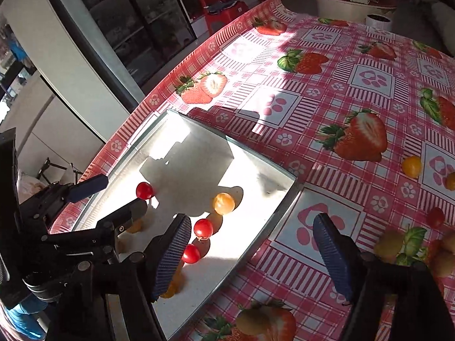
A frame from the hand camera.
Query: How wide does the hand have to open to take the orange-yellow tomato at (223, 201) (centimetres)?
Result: 2.1 centimetres
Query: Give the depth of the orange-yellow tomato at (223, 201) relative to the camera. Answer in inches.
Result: 7.2 inches
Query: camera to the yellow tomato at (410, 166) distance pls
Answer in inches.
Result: 6.2 inches
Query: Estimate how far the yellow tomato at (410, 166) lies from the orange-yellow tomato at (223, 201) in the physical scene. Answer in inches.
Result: 7.7 inches
